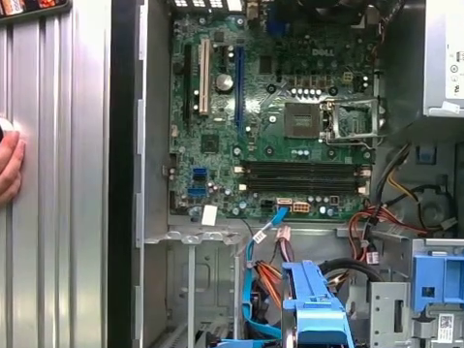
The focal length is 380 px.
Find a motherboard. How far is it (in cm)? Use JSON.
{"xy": [276, 108], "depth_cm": 46.2}
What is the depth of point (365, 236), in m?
0.452
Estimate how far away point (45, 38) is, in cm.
47.2
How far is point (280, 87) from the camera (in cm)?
46.2
